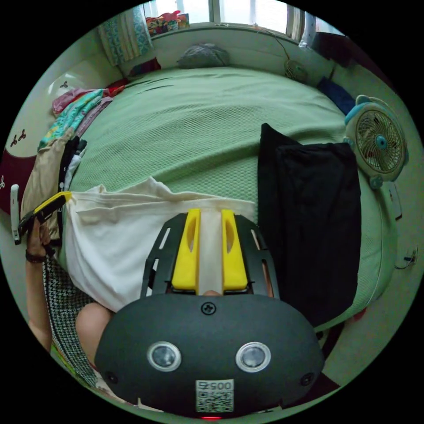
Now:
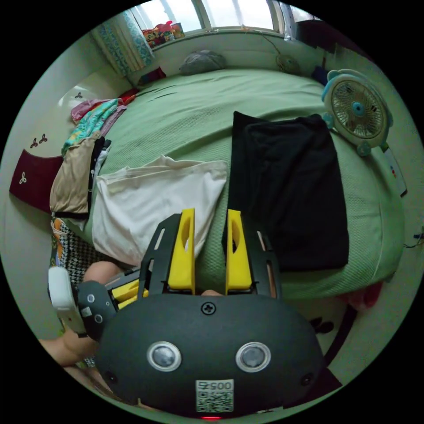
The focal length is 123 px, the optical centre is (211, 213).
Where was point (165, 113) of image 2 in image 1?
[157, 109]
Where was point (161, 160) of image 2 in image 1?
[150, 187]
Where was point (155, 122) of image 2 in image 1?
[143, 120]
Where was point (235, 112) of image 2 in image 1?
[264, 125]
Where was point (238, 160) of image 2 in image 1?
[269, 201]
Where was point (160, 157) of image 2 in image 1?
[147, 179]
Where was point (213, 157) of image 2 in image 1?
[232, 190]
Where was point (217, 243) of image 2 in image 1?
hidden
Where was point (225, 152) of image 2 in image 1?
[247, 182]
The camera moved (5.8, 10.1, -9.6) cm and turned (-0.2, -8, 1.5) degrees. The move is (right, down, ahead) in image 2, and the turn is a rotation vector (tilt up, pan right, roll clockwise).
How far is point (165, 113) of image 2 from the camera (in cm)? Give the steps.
Same point in image 1: (157, 109)
Lens distortion: too large to triangulate
Depth by eye ≈ 43.8 cm
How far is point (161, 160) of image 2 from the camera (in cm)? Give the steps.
Same point in image 1: (150, 187)
Lens distortion: too large to triangulate
Depth by eye ≈ 32.7 cm
